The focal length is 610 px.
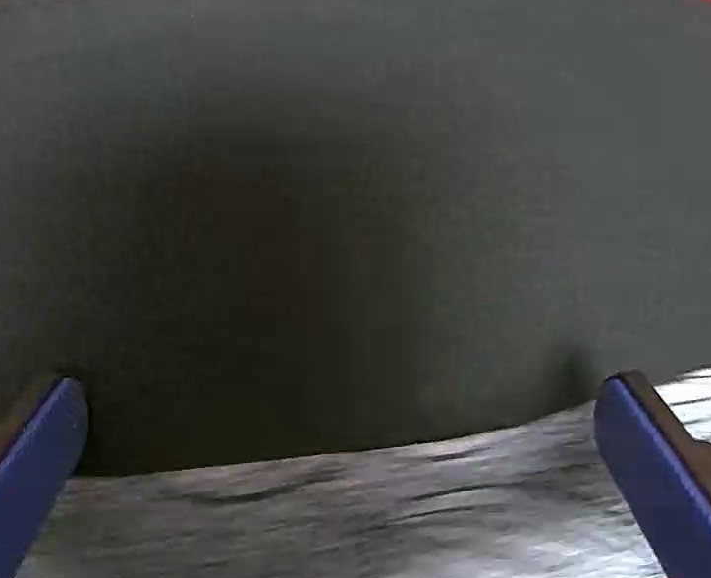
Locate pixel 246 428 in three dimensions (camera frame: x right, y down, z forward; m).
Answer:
(-0.022, 0.028, 0.120)

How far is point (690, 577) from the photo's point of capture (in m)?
0.075

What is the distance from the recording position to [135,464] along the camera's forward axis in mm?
116

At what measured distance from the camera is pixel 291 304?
0.416 ft

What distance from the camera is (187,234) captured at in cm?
12.9

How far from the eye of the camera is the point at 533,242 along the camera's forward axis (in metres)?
0.135

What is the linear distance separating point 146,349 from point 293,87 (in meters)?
0.070

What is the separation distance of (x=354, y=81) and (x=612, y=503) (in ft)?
0.383

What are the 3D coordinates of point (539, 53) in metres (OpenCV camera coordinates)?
(0.050, -0.062, 0.150)

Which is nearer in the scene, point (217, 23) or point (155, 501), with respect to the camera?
point (155, 501)

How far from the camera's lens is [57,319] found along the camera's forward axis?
12.1 cm

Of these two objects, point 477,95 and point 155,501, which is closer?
point 155,501

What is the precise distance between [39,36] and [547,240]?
0.469ft

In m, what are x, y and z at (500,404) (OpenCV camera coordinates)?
(0.031, 0.025, 0.125)

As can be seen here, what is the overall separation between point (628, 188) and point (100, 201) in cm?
12.8

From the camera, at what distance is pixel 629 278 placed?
135 millimetres

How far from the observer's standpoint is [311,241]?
0.131 metres

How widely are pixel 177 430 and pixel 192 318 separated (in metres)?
0.024

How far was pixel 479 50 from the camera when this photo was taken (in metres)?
0.148

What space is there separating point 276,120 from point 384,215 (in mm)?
34

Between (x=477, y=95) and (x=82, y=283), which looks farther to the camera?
(x=477, y=95)
